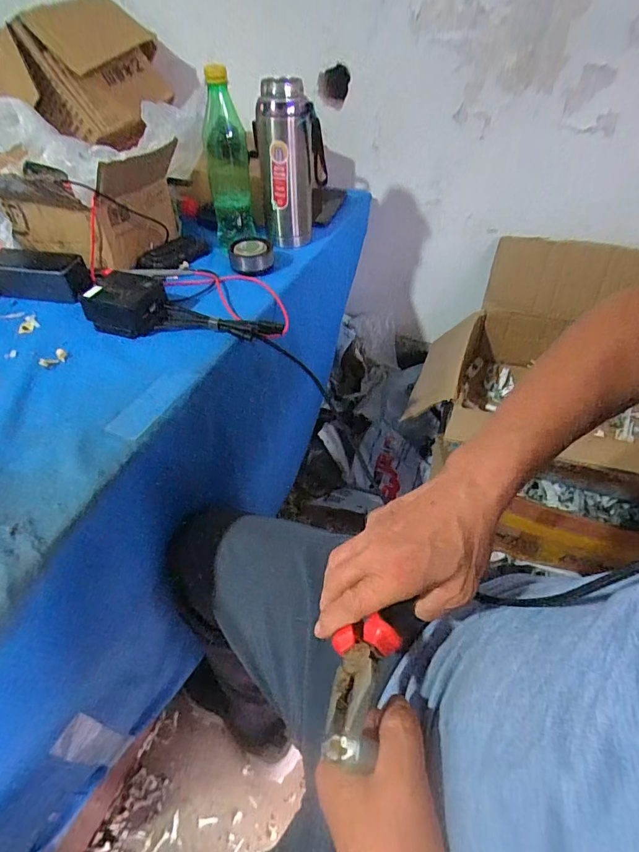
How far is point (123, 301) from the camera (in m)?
0.553
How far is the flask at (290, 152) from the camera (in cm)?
69.4
